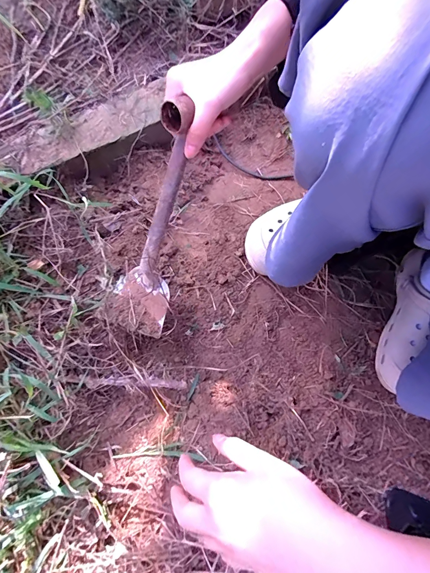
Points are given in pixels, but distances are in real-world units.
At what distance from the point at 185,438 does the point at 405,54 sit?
460 millimetres

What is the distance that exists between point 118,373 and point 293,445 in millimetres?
270

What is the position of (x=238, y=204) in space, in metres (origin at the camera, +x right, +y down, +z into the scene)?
(0.041, -0.148, 0.579)

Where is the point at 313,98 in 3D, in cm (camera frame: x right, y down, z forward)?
(5.2, -10.0, 17.2)

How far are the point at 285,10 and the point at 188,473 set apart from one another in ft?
1.372

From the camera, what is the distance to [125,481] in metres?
0.446

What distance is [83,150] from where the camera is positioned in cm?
52.8

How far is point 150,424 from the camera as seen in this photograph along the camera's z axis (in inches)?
18.24

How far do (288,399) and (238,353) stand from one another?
0.321 ft

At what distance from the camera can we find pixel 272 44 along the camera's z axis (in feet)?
1.021

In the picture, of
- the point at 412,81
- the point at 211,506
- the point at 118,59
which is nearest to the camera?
the point at 412,81

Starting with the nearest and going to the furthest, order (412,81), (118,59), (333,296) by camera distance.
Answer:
(412,81), (333,296), (118,59)

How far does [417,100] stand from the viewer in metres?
0.137

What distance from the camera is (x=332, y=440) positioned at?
45.1 centimetres

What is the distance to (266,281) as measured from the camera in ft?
1.758

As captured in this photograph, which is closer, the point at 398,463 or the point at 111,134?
the point at 398,463

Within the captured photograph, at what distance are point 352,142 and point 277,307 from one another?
0.377 m

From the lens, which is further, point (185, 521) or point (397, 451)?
point (397, 451)

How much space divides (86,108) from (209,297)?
0.387 m

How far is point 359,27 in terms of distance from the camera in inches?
6.10

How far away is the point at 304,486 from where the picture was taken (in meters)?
0.206

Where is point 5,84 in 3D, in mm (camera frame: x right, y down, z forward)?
(-420, -404, 648)
